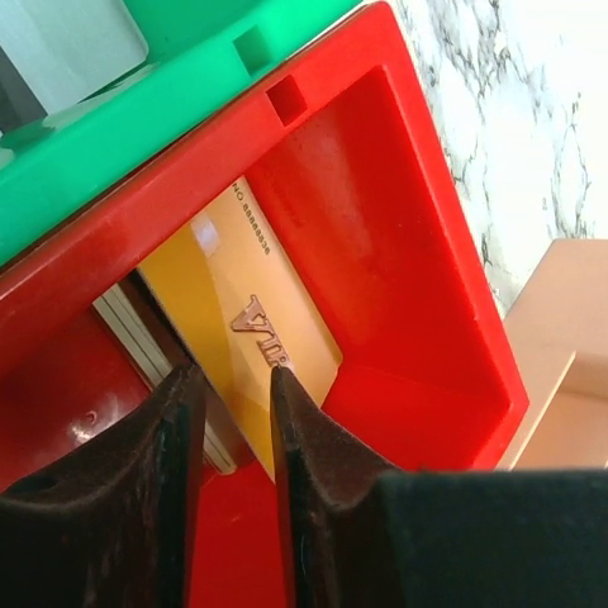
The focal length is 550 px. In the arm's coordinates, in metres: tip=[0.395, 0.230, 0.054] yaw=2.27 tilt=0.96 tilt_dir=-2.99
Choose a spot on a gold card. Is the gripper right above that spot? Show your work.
Gold card: at (219, 275)
Where the gripper would land: (207, 367)
Gap right in the image: about 0.005 m
Gap up in the image: about 0.027 m
Image right, in the arm's axes = (cos(yaw), sin(yaw)) = (cos(2.27), sin(2.27)) = (-0.644, 0.765)
Image up, in the arm's axes = (-sin(yaw), cos(yaw)) = (-0.765, -0.644)
Move = gap right * image right + gap up * image up = 0.005 * (-0.644, 0.765) + 0.027 * (-0.765, -0.644) = (-0.024, -0.014) m
Goal = tip + move = (0.395, 0.230) + (-0.024, -0.014) = (0.371, 0.216) m
Length of the move = sqrt((-0.024)^2 + (-0.014)^2) = 0.028 m
Lined up (within 0.02 m)? 0.028 >= 0.02, so no
